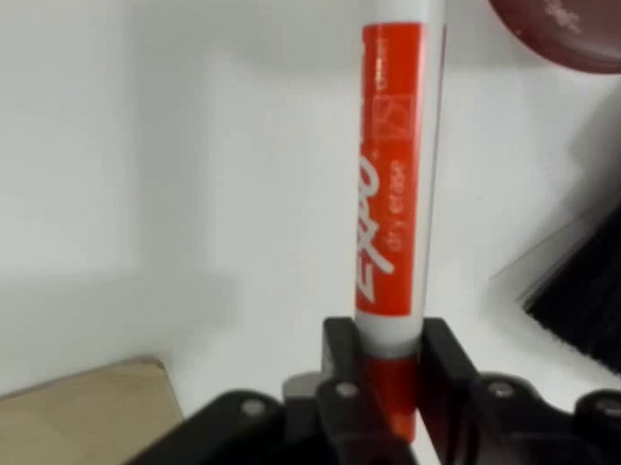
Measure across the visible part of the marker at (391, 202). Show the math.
Real size ≈ 1.6 cm
Endpoints: (358, 201), (431, 204)
Size in the image = sqrt((431 - 358)^2 + (204 - 201)^2) = 73 px
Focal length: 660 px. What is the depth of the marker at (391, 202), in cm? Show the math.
Depth = focal length * real size / size in the image = 660 * 1.6 / 73 = 14.5 cm
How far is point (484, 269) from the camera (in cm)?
23.3
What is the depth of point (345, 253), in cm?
23.0
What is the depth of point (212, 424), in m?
0.114
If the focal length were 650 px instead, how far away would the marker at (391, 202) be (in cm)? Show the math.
Depth = focal length * real size / size in the image = 650 * 1.6 / 73 = 14.2 cm
